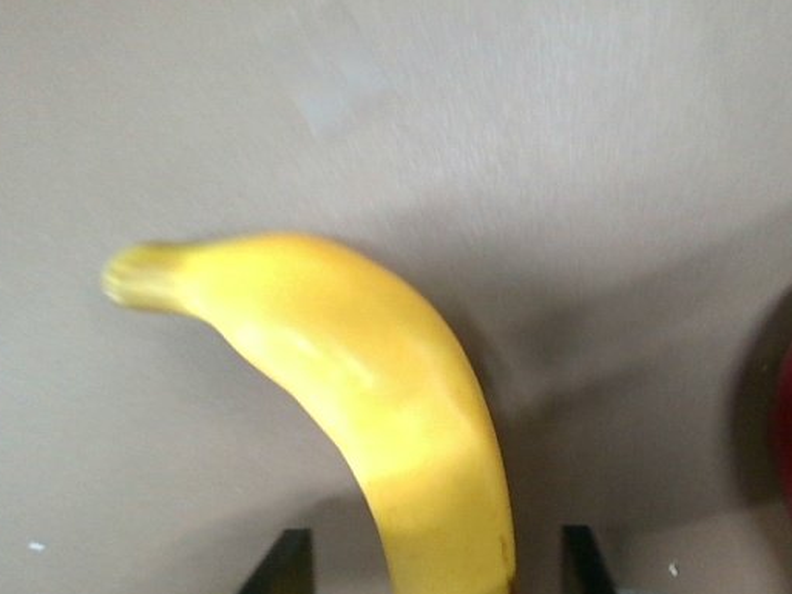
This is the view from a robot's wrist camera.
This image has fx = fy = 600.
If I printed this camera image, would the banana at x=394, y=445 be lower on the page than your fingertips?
no
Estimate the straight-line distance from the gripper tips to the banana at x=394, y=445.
4.3 centimetres
